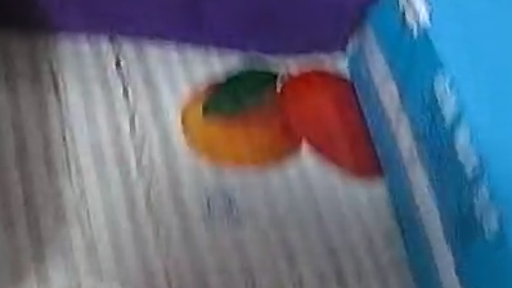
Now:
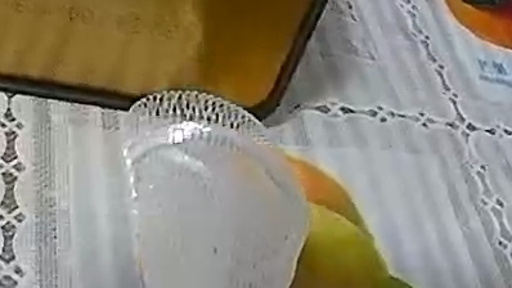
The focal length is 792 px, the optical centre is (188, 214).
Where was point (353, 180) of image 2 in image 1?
out of view
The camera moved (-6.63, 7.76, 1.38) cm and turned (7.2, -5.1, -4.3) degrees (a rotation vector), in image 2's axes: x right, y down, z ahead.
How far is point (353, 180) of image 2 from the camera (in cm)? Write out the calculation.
Same point in image 1: out of view, so can't triangulate
Estimated depth ≈ 19.1 cm
